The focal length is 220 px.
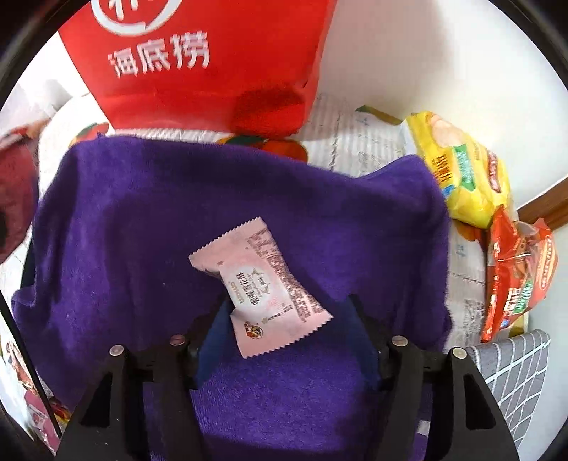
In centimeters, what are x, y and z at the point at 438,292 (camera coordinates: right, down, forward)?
(9.5, 3.2, 11.1)

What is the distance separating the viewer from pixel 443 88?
6.05 inches

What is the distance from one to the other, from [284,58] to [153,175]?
0.120 m

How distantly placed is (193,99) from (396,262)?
193mm

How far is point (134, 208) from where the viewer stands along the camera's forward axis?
13.5 centimetres

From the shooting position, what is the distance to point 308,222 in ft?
0.466

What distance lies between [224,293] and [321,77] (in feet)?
0.802

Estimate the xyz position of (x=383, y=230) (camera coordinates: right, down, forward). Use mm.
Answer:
(64, -7, 138)

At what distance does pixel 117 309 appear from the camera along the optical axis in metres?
0.113

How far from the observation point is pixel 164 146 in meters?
0.123

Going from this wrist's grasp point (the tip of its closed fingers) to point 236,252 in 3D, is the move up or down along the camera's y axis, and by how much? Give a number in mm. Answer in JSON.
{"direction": "up", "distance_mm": 30}

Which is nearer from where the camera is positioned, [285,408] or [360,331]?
[360,331]

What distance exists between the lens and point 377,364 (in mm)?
64

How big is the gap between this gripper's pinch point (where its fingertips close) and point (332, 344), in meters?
0.039

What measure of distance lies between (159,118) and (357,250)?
0.208 meters

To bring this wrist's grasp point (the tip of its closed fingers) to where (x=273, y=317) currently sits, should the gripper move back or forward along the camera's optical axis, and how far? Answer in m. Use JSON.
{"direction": "back", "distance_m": 0.020}

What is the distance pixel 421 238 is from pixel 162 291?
0.175 meters

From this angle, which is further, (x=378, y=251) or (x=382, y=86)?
(x=382, y=86)

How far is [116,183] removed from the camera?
134mm

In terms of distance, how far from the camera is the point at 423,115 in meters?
0.154

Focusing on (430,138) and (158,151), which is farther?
(430,138)

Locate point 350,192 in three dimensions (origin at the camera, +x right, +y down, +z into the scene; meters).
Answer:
(0.039, -0.031, 0.130)

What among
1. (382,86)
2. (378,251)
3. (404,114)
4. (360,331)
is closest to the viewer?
(360,331)

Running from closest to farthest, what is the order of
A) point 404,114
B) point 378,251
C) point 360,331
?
1. point 360,331
2. point 378,251
3. point 404,114

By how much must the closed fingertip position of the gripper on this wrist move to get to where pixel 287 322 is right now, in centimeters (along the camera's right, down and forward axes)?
(-0.1, 0.7, -1.9)

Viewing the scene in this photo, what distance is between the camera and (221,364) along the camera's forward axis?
0.113 meters

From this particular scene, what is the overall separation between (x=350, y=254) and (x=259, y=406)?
0.116m
